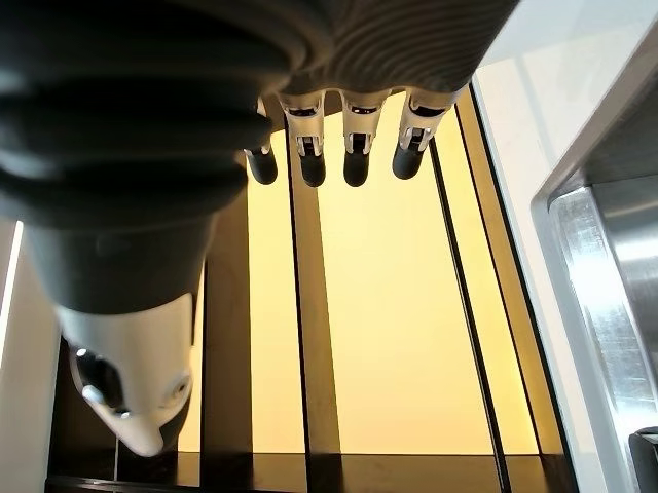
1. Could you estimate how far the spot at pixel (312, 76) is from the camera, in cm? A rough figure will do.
9 cm from the camera.
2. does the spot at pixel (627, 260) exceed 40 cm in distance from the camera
No
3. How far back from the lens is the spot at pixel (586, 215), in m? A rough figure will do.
The depth is 0.28 m.
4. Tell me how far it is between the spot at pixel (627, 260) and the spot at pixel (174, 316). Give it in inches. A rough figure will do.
The distance is about 13 in.
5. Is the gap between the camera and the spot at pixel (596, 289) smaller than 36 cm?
Yes
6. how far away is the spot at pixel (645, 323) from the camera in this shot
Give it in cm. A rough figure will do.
That's 25 cm.
